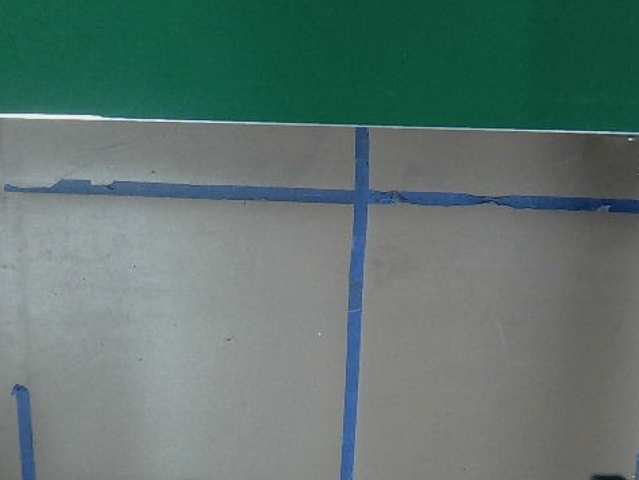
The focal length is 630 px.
Please tell me the depth of the spot at 626,234 as seen from the camera.
Options: 0.458m | 0.796m
Answer: 0.458m
How far do you reckon the spot at 626,234 is from the spot at 442,10?
Options: 0.224m | 0.030m | 0.114m | 0.058m
Answer: 0.224m
For this image, determine the depth of the spot at 358,330.
Options: 0.287m | 0.175m | 0.471m
Answer: 0.471m
What's the 3D distance the spot at 358,330 to the spot at 365,281?
Options: 0.020m | 0.038m
Answer: 0.038m
What's the extra depth of the spot at 172,231 beyond the spot at 442,10?
Options: 0.197m | 0.814m | 0.097m | 0.400m
Answer: 0.097m
Using depth, how far is the spot at 172,231 from the spot at 220,211?
Options: 0.054m | 0.027m | 0.038m
Answer: 0.038m
Guess how far the spot at 365,281 is from the lens.
Options: 0.465m | 2.002m | 1.230m | 0.756m
Answer: 0.465m
